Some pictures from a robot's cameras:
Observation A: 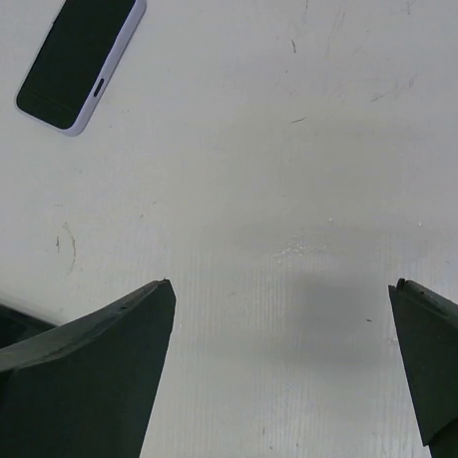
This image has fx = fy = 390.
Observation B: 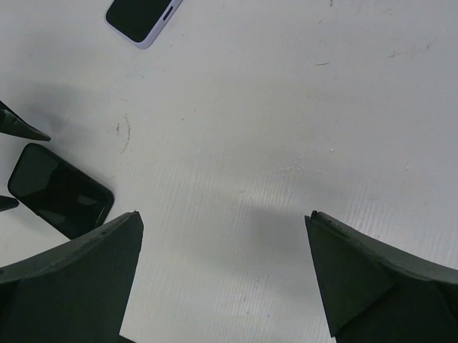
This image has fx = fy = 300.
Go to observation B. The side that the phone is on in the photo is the left.
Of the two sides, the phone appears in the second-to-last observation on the left.
